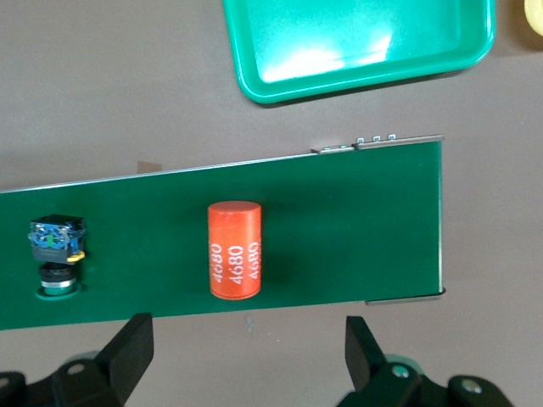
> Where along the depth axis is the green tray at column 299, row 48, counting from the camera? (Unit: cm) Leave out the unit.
34.4
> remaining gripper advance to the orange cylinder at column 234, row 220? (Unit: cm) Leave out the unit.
9.3
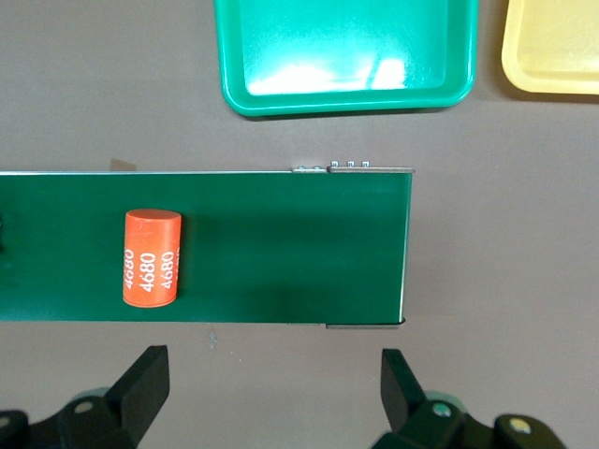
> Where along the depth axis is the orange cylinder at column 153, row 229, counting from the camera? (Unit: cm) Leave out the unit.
31.1
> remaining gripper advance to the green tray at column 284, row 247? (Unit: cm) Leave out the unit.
18.6
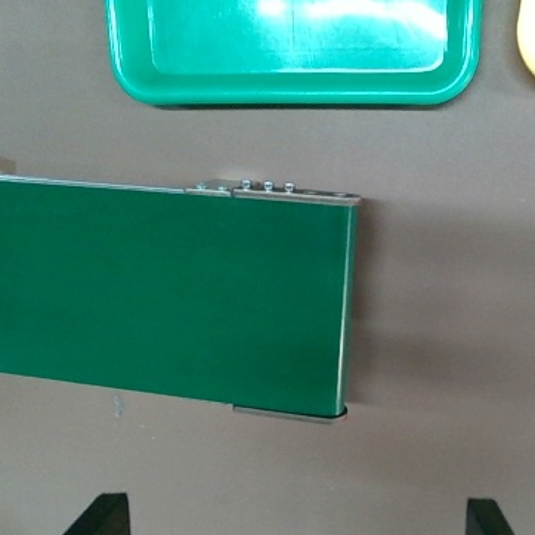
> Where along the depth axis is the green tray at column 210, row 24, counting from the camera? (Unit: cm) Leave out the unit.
40.4
